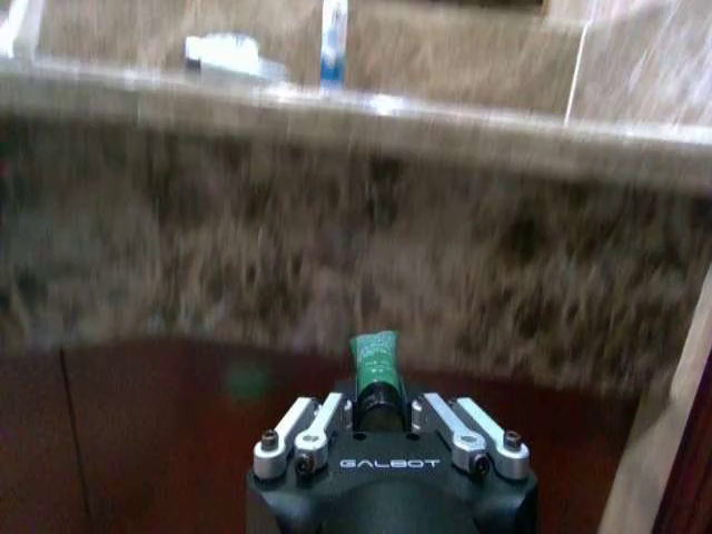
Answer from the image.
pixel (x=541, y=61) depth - 0.630m
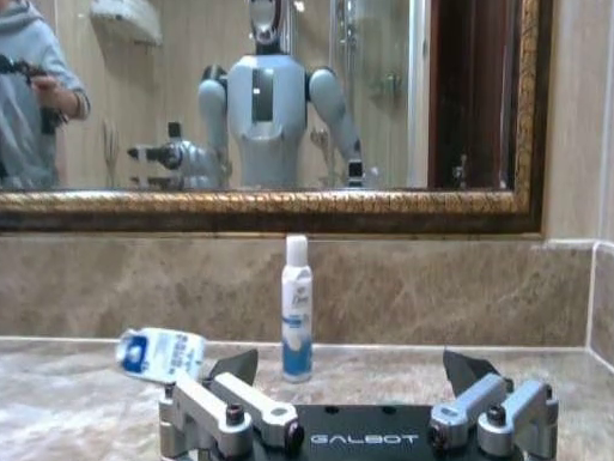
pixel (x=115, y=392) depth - 0.499m
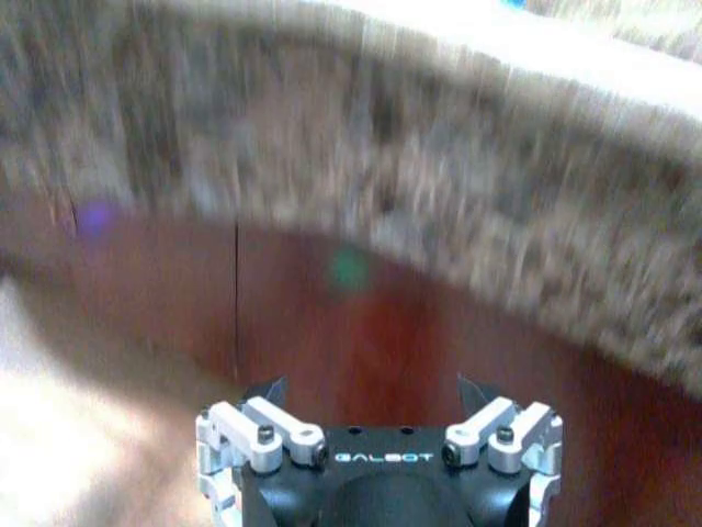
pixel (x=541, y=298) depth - 0.402m
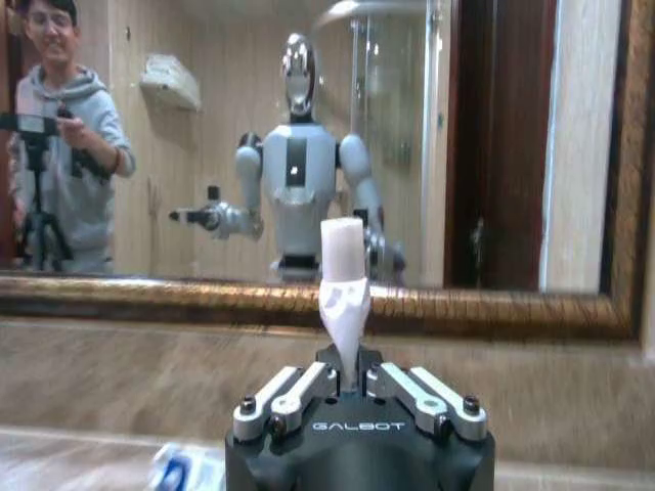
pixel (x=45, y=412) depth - 0.496m
